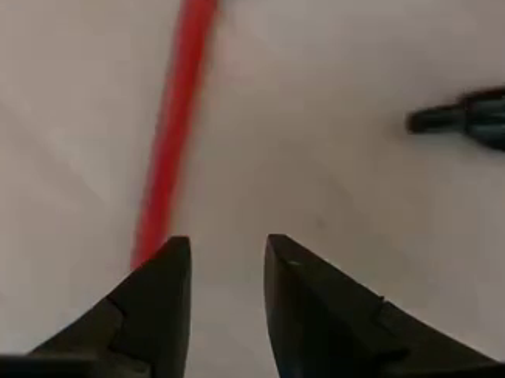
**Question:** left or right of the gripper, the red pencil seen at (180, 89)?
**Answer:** Left, I think.

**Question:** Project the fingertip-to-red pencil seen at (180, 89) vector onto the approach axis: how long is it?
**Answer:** 32 millimeters from the fingertips.

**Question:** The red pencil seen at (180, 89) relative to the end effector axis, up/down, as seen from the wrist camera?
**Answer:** Nudge it 31 millimeters up.

